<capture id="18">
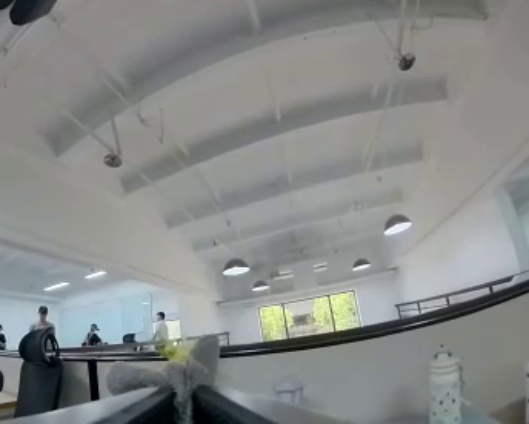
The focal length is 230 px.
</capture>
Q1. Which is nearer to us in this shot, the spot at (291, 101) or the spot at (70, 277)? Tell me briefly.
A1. The spot at (291, 101), I think.

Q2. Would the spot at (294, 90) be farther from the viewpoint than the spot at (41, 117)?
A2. yes

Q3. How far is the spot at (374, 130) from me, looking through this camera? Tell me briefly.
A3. Depth: 13.2 ft.

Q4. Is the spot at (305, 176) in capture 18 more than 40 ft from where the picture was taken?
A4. no

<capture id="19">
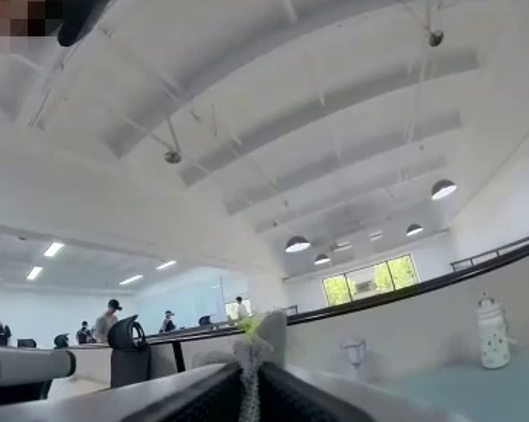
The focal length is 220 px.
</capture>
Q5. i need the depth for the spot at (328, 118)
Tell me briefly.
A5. About 11.0 ft from the camera.

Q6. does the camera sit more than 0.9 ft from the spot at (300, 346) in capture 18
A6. yes

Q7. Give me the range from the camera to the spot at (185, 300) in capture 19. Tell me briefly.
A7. Roughly 17.1 ft.

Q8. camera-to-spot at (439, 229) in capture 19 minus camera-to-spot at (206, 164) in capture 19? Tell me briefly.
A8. About 3.2 ft further away.

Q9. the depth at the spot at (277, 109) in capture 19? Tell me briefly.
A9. Estimated at 10.6 ft.

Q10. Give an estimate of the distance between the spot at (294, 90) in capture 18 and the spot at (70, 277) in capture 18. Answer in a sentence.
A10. It comes to 20.4 ft.

